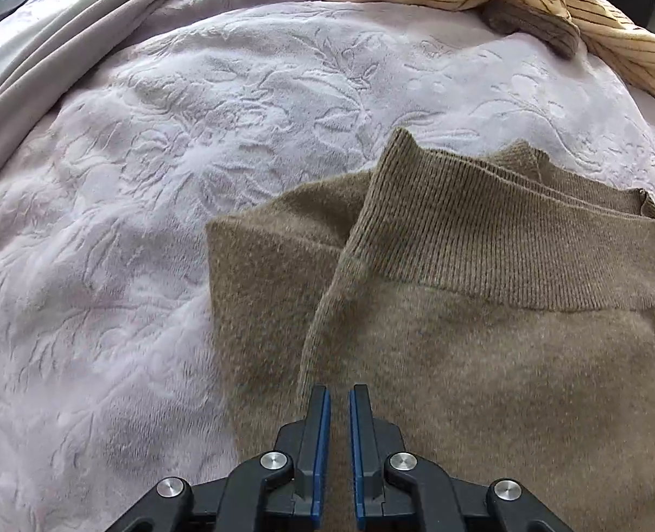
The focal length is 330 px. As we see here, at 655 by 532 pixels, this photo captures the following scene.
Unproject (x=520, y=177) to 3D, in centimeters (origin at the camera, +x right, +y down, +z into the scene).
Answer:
(11.7, -5.8, 17.8)

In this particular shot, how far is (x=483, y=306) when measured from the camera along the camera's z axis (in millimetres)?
154

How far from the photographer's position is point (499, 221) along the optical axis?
171 millimetres

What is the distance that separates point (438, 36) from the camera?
0.290 meters

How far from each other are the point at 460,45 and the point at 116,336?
391 mm

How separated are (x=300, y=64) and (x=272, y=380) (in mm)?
247

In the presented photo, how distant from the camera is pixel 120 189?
0.185 metres

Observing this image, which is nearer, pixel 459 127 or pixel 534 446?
pixel 534 446

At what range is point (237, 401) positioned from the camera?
133 millimetres

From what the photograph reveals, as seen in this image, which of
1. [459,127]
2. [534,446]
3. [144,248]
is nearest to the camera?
[534,446]

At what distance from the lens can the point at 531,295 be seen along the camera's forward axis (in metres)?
0.156

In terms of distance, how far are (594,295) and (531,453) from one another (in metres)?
0.102

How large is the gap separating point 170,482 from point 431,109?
0.266 m

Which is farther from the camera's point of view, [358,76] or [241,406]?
[358,76]

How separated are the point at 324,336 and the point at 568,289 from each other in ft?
0.461

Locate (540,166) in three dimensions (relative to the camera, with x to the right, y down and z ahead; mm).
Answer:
(145, -74, 192)

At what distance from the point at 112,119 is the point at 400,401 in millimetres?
293

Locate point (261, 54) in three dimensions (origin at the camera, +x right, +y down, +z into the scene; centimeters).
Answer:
(-5.8, -18.8, 25.0)

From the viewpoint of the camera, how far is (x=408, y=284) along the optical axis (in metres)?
0.159

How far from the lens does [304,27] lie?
0.266 meters

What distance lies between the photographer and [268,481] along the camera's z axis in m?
0.066

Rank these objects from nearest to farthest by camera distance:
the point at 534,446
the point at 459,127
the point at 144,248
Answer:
the point at 534,446 → the point at 144,248 → the point at 459,127

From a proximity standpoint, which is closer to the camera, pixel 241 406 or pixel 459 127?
pixel 241 406
